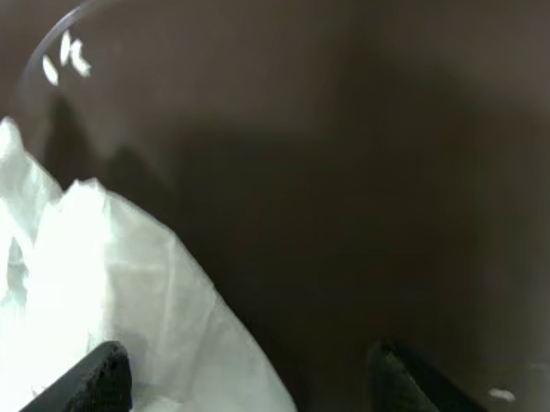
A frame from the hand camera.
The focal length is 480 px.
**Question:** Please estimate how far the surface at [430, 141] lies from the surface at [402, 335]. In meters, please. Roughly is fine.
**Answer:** 0.04 m

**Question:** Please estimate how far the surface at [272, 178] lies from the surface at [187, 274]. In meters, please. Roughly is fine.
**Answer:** 0.03 m

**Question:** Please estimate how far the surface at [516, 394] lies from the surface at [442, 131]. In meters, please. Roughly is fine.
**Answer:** 0.05 m

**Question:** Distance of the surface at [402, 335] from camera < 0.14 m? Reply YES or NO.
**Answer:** YES

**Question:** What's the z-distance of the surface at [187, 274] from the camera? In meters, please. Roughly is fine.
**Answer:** 0.10 m

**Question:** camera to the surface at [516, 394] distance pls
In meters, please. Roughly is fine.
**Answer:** 0.09 m

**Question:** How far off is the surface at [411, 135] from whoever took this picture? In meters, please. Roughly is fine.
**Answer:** 0.10 m

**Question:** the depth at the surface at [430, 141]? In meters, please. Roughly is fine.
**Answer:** 0.10 m

